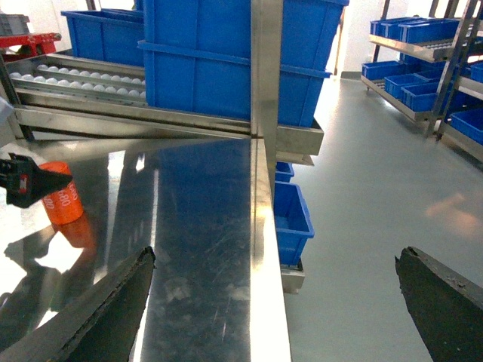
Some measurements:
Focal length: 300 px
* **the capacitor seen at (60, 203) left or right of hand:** left
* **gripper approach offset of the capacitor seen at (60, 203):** 28.5cm
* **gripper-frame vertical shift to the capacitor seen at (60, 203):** down 16.8cm
